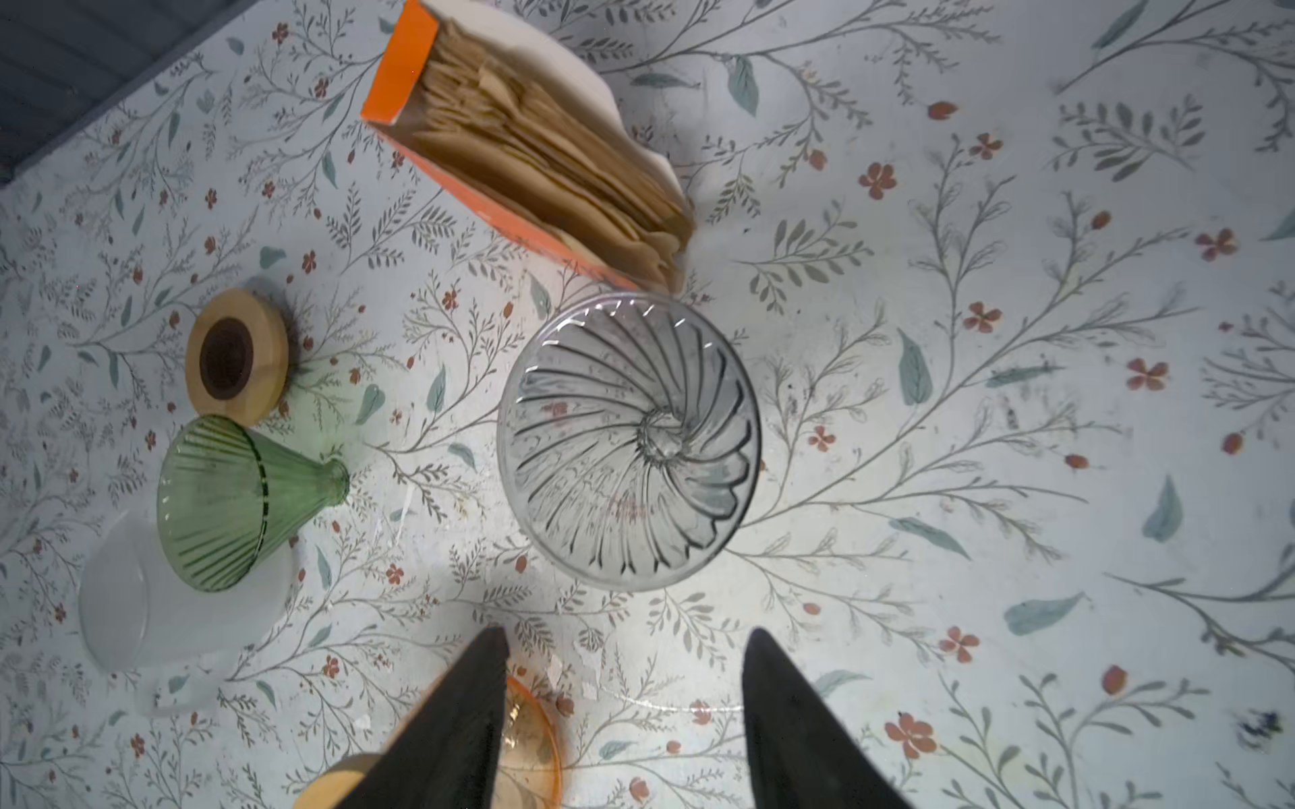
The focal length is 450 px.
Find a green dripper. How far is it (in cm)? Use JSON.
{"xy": [240, 490], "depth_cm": 30.8}
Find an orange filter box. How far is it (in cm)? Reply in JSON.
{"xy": [393, 96], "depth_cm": 18.9}
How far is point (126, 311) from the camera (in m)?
0.439
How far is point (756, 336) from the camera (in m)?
0.244
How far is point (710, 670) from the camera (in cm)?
24.3
